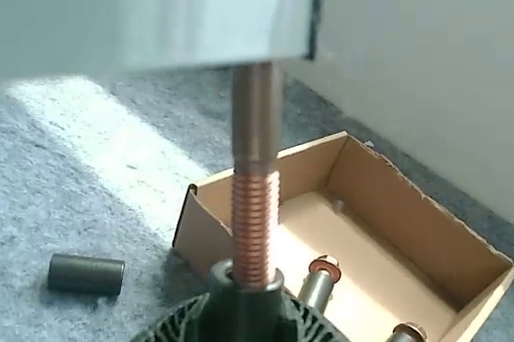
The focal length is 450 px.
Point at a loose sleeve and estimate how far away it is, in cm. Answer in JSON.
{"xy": [87, 274], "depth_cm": 22.1}
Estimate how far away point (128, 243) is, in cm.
26.0
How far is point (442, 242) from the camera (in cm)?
31.2
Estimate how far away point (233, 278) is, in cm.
10.3
